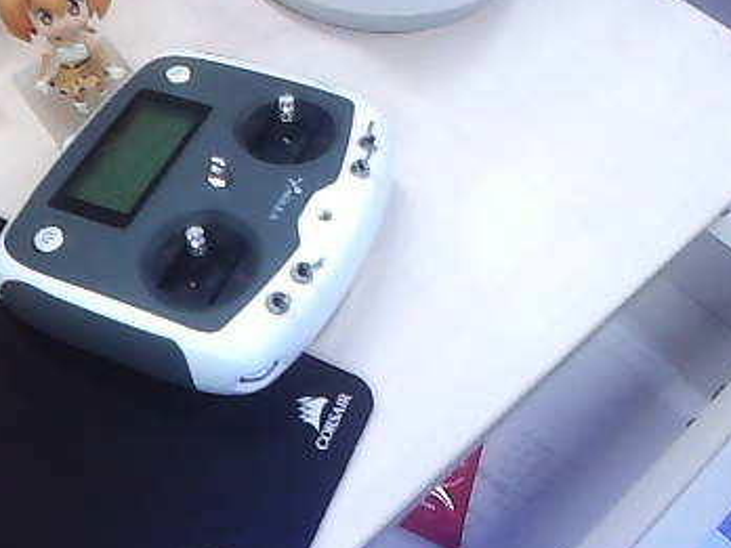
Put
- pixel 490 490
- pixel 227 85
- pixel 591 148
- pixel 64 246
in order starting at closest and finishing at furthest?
1. pixel 64 246
2. pixel 227 85
3. pixel 591 148
4. pixel 490 490

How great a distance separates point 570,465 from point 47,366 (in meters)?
0.335

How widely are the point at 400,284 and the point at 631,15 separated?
10.33 inches

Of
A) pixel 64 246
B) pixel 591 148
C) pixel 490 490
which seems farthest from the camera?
pixel 490 490

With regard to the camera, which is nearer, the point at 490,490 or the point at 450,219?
the point at 450,219

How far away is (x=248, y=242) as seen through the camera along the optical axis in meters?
0.420

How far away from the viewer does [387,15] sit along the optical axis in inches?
22.20

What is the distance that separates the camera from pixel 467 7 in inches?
22.81

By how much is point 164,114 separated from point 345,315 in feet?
0.444

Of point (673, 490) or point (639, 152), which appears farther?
point (673, 490)

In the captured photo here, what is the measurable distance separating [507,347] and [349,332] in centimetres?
7.6

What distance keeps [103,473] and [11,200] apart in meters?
0.162

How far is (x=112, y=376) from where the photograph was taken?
1.434 ft

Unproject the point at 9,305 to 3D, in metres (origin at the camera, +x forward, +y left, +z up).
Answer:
(0.427, 0.161, -0.014)

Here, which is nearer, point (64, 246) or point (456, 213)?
point (64, 246)

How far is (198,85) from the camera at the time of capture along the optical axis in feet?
1.580

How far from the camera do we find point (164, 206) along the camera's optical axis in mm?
432

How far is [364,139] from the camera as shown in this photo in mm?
459

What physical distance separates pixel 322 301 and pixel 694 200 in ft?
0.776

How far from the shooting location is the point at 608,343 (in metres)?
0.668

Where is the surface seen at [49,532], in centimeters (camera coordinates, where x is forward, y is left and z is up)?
(39.7, 13.1, -10.6)

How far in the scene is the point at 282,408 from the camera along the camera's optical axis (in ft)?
1.438

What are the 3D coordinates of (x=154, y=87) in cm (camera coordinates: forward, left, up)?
(48.2, 10.9, 9.7)
